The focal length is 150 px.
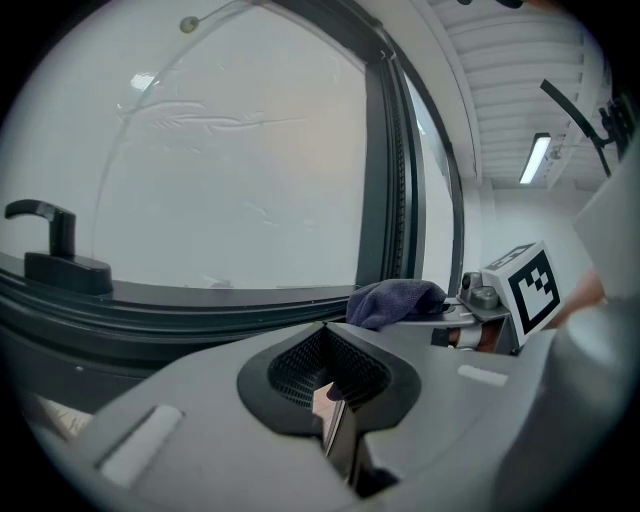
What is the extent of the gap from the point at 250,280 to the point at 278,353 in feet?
0.40

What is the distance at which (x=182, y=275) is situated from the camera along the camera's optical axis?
0.12 metres

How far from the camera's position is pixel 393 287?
0.13 meters

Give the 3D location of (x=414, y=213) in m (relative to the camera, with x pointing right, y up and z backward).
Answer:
(0.175, 0.075, -0.251)

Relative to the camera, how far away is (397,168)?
0.24m

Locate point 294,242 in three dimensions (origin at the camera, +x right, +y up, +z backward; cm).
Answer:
(-3.6, 1.5, -20.5)

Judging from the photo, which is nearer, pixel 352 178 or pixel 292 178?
pixel 292 178

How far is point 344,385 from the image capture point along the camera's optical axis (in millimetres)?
79

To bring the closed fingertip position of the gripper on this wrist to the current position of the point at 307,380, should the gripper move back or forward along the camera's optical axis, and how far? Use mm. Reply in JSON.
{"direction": "back", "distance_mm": 29}

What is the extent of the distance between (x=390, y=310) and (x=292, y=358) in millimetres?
92

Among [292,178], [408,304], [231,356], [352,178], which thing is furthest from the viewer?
[352,178]

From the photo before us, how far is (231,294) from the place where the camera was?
14.2cm

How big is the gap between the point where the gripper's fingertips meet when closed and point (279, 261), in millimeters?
112

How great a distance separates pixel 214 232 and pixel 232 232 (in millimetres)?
20

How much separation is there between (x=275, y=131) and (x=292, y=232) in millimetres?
146

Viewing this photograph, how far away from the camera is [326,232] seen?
0.784 feet

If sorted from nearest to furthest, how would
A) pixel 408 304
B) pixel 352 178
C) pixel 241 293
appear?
pixel 408 304 < pixel 241 293 < pixel 352 178

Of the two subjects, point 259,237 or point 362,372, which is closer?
point 362,372

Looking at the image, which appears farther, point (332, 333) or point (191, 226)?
point (191, 226)

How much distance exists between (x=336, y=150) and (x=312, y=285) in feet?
0.79

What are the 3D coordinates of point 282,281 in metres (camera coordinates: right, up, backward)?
(-0.052, -0.038, -0.197)

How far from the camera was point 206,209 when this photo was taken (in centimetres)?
13.5

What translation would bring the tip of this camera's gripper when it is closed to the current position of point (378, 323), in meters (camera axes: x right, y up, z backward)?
(0.045, -0.011, -0.017)

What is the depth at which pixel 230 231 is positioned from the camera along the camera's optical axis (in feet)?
0.50

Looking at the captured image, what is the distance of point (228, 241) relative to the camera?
0.15 metres

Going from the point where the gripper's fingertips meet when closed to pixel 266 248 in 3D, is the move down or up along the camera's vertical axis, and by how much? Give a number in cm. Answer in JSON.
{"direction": "up", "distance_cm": 5.9}

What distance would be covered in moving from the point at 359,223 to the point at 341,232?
0.05 meters
